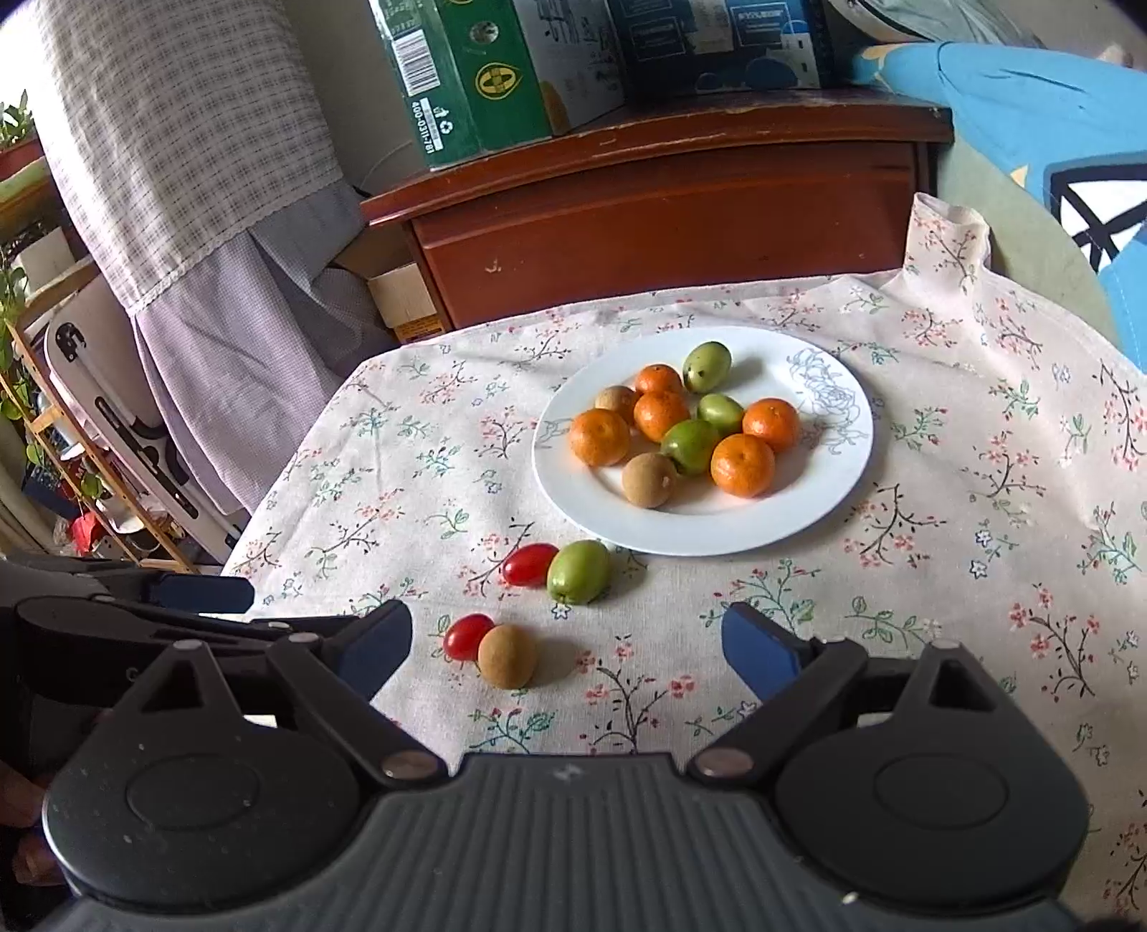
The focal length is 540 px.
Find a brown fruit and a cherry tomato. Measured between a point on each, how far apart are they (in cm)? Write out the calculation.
Brown fruit: pixel (507, 654), depth ≈ 22.0 cm
Cherry tomato: pixel (529, 565), depth ≈ 26.1 cm
Difference across the image ≈ 3.4 cm
Depth difference = 26.1 - 22.0 = 4.1 cm
Distance = sqrt(difference across the image^2 + depth difference^2) = sqrt(3.4^2 + 4.1^2) = 5.3 cm
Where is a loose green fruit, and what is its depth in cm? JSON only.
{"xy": [579, 572], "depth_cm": 24.0}
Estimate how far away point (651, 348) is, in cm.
37.4
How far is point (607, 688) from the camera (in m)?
0.216
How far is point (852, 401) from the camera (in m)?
0.280
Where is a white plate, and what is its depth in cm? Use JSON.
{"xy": [825, 488], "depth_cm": 24.6}
